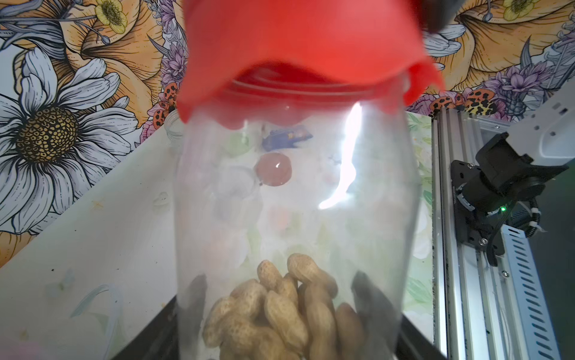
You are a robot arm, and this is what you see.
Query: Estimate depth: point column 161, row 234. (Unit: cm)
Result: 39.6
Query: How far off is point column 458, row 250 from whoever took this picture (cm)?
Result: 36.9
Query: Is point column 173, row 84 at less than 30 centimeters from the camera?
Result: No.
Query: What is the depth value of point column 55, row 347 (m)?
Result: 0.297
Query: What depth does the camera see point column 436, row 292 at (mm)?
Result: 331
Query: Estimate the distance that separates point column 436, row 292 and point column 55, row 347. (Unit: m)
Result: 0.592
